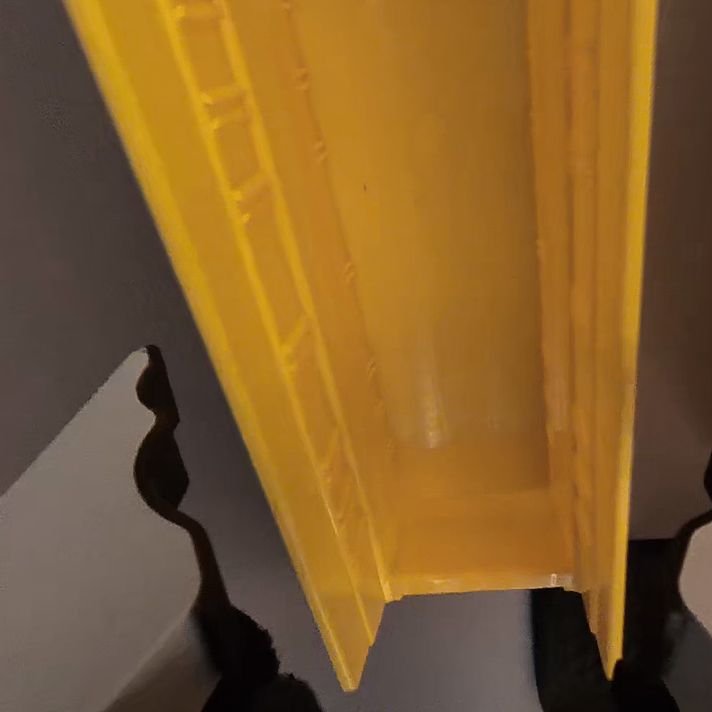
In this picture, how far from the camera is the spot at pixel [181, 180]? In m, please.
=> I'd estimate 0.141 m.
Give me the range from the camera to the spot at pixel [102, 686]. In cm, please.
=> It's roughly 6.6 cm from the lens.
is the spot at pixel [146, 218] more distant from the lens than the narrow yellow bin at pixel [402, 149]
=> yep
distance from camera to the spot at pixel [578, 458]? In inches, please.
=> Around 7.9 in.
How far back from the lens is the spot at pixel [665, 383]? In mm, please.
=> It's roughly 244 mm from the lens.
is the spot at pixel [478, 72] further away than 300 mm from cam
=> nope
